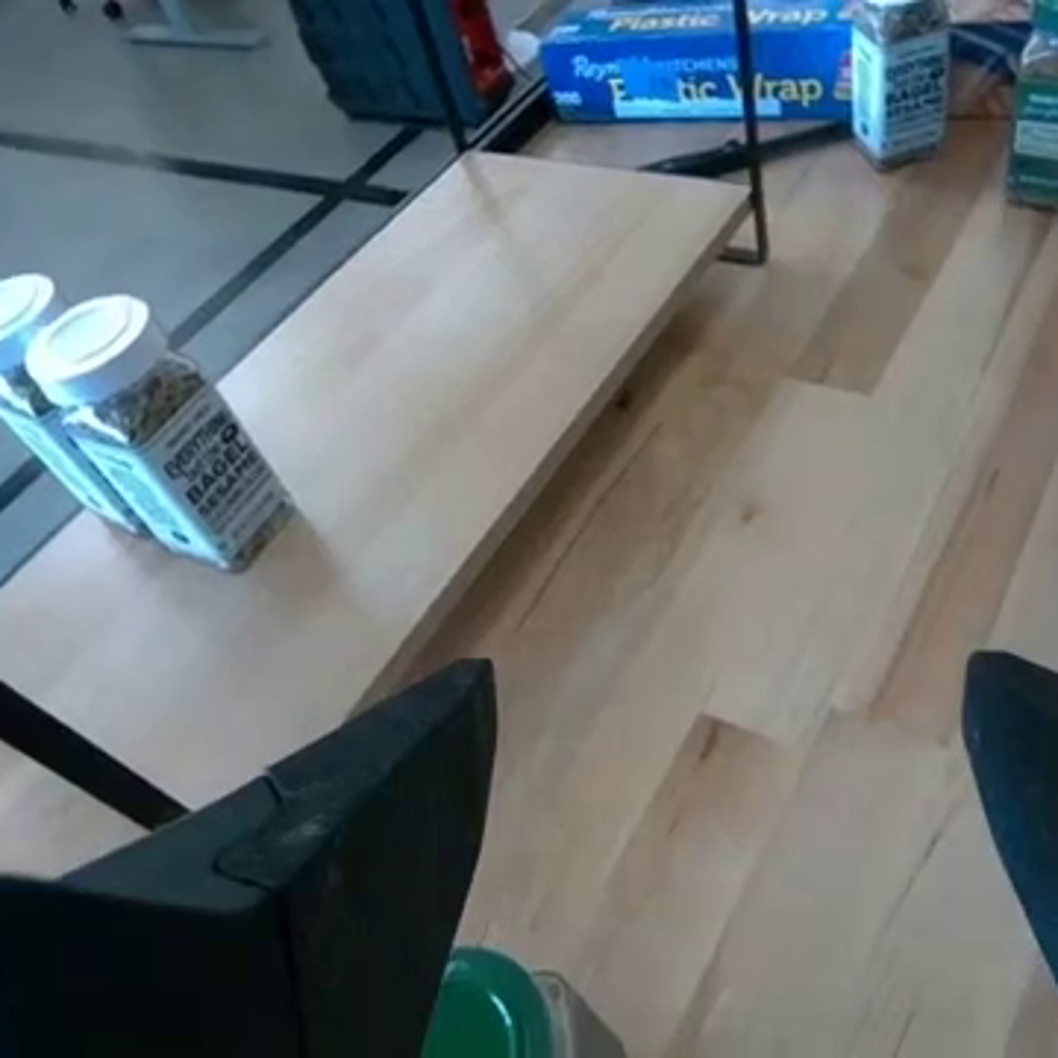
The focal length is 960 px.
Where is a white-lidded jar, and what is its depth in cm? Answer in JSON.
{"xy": [151, 424], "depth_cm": 33.7}
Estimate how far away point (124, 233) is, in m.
2.47
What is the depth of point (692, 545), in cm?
41.3
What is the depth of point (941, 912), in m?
0.30
